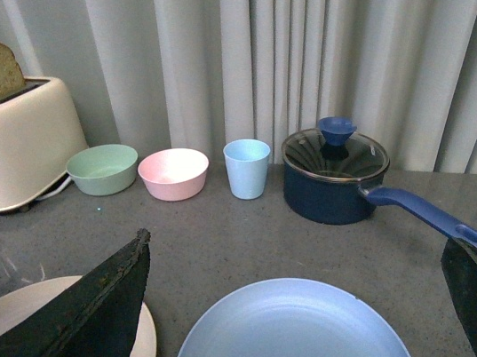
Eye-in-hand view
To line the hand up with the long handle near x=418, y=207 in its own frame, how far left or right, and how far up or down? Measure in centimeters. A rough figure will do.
right: 18 centimeters, down: 18 centimeters
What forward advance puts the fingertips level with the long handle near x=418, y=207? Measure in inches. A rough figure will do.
around 11 inches
